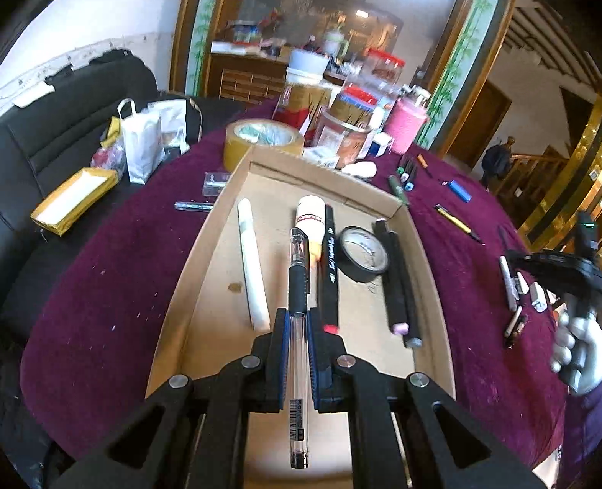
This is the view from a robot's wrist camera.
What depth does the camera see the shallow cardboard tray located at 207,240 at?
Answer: The shallow cardboard tray located at 207,240 sits about 16.5 cm away.
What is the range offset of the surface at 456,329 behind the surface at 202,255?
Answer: I'd say 6.0 cm.
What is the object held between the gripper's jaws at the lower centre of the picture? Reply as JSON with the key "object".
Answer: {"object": "pen"}
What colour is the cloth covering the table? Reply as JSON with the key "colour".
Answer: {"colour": "purple"}
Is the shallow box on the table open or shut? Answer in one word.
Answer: Open
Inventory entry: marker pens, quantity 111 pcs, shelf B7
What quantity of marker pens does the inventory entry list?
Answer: 111 pcs
